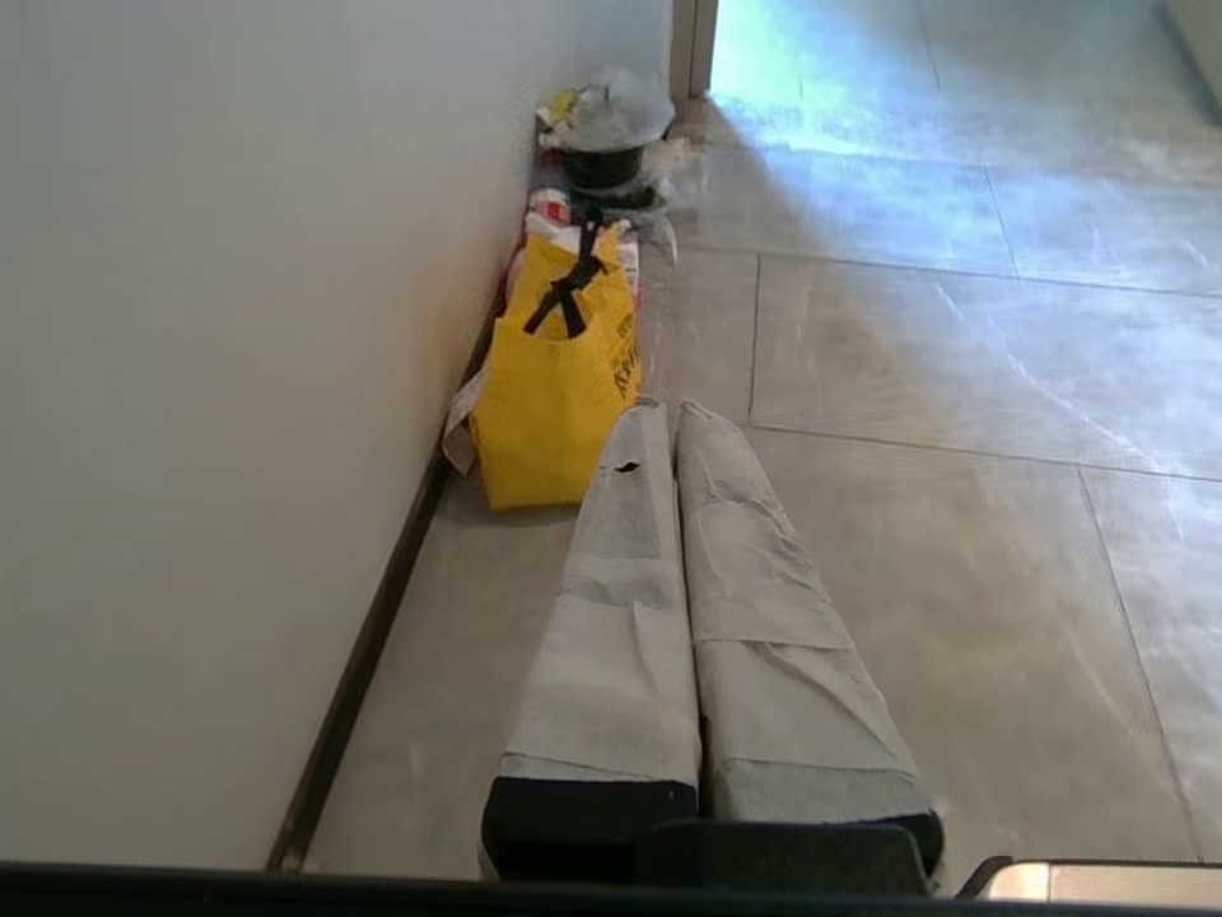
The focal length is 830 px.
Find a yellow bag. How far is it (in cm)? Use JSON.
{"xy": [565, 377], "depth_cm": 82.0}
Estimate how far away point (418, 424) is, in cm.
92.6
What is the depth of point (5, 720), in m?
0.393
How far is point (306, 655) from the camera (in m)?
0.705
